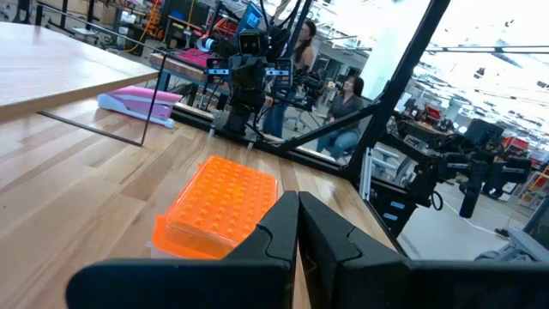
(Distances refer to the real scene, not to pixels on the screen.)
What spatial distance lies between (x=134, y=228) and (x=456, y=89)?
190.84 inches

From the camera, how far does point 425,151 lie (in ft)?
2.793

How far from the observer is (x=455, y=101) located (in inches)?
163.65

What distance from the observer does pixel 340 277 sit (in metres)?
0.061

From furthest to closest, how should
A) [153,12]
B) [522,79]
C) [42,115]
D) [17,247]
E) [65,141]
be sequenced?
[522,79] → [153,12] → [42,115] → [65,141] → [17,247]

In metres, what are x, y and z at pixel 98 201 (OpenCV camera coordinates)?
(-0.229, 0.057, 0.354)

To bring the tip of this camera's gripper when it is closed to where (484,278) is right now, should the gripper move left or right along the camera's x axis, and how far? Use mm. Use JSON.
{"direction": "right", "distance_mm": 17}

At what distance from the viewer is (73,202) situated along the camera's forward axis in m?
0.337

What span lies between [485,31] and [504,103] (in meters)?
1.052

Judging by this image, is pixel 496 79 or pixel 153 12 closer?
pixel 153 12

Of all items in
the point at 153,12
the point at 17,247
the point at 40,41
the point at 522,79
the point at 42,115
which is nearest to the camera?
the point at 17,247

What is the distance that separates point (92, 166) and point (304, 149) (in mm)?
562

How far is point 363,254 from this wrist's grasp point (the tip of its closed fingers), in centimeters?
5.0

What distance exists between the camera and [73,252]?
27.6 cm

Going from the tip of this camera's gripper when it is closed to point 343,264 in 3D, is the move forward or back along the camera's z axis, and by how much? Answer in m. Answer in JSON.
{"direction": "back", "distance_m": 0.051}

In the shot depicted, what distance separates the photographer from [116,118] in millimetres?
610

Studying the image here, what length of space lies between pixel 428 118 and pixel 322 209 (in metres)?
4.795

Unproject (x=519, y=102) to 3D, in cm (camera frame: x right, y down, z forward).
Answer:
(340.5, -76.6, 385.2)

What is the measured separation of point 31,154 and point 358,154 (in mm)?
716

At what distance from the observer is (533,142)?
3.861 meters

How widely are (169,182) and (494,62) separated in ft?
16.068

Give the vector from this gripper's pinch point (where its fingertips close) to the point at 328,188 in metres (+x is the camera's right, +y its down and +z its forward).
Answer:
(0.123, 0.060, 0.598)

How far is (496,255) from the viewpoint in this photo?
4.366ft

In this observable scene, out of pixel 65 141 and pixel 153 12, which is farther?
pixel 153 12

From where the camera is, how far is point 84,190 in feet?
1.191

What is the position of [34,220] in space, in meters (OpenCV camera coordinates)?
(-0.258, 0.067, 0.293)
